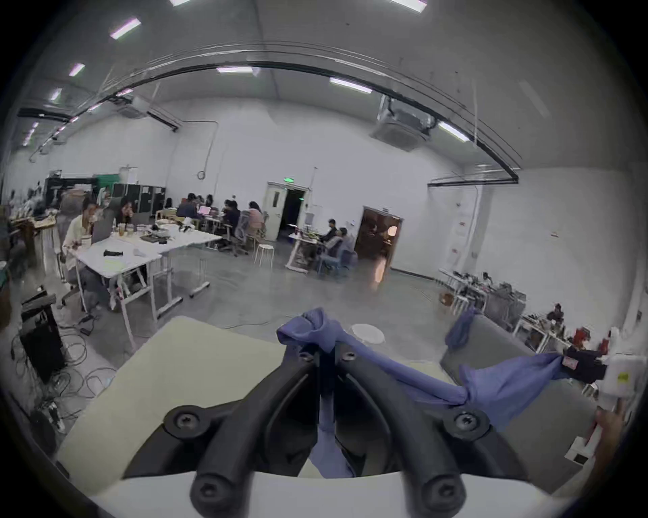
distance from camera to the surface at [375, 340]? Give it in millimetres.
1549 mm
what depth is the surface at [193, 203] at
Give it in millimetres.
3838 mm
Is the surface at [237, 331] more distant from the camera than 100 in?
No
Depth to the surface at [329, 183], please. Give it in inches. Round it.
253 in
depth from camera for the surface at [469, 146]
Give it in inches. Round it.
181 in
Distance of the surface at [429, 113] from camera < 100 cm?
No
